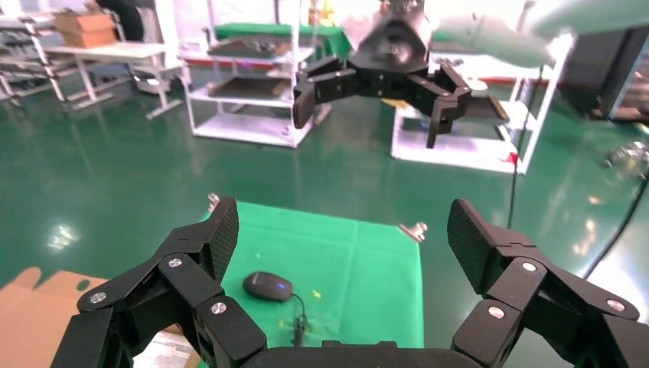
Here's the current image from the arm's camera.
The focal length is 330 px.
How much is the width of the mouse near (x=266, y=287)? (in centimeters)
around 5.1 centimeters
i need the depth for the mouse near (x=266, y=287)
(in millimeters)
around 646 millimeters
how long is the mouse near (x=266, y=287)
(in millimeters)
around 97 millimeters
